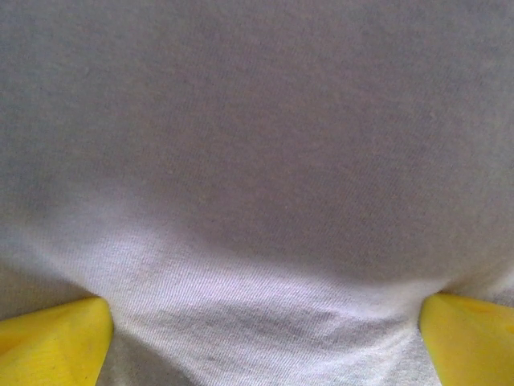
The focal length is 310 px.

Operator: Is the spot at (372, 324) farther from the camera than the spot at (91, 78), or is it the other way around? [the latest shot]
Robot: Looking at the spot at (372, 324) and the spot at (91, 78), the one further back is the spot at (372, 324).
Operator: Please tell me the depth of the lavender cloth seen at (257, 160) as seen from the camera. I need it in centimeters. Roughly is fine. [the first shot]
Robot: The estimated depth of the lavender cloth seen at (257, 160) from the camera is 8 cm.
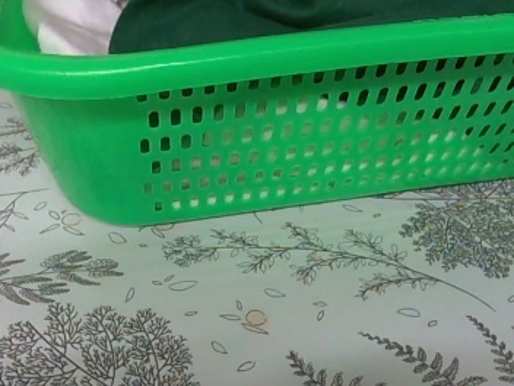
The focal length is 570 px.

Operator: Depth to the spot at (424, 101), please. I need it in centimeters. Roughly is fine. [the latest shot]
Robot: The distance from the camera to the spot at (424, 101) is 21 cm.
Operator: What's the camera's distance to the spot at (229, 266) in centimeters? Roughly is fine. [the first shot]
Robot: Looking through the camera, the spot at (229, 266) is about 9 cm away.
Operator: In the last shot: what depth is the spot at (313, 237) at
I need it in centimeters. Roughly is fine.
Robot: Judging by eye, the spot at (313, 237) is 25 cm from the camera.
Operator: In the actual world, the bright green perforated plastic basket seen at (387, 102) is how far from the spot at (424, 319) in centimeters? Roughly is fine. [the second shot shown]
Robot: As the crow flies, the bright green perforated plastic basket seen at (387, 102) to the spot at (424, 319) is 8 cm.
